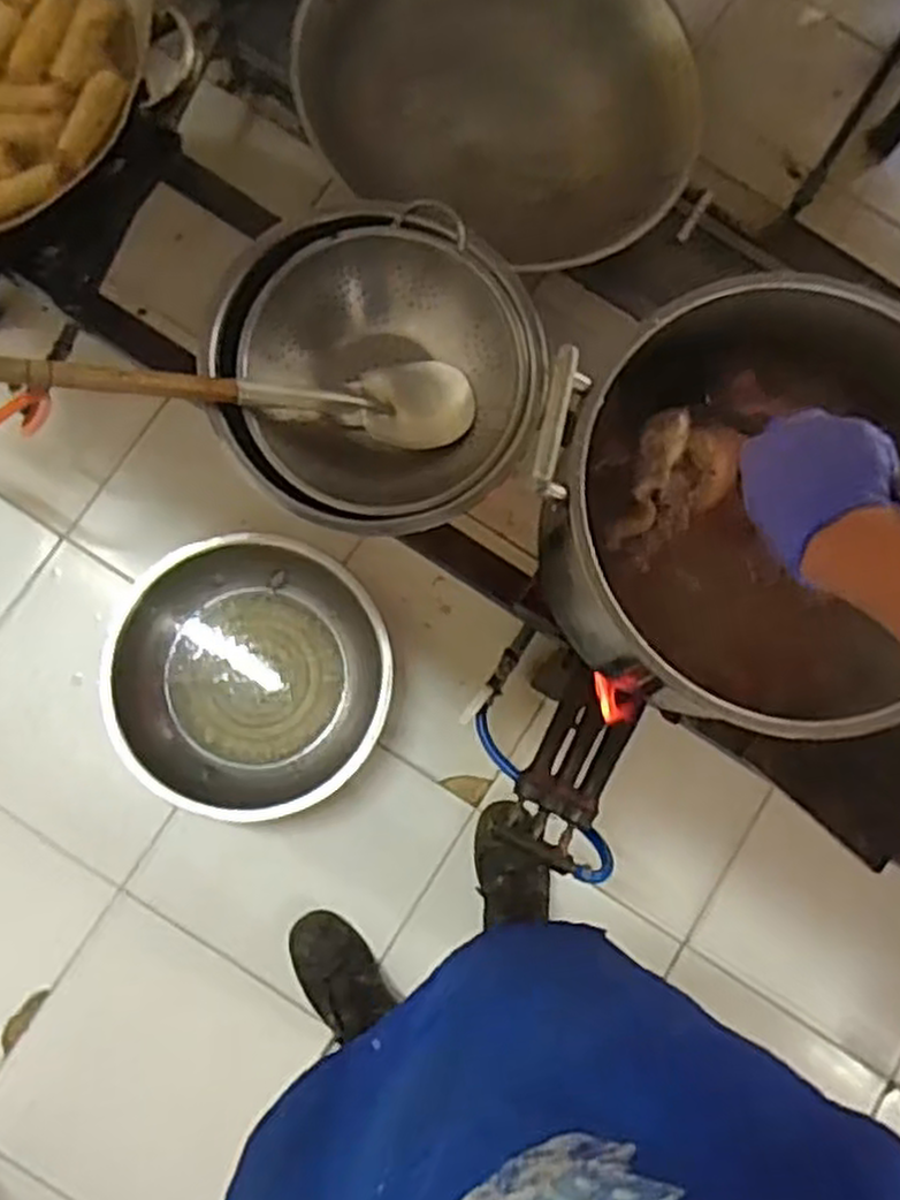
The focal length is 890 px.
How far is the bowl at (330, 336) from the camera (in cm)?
109.2
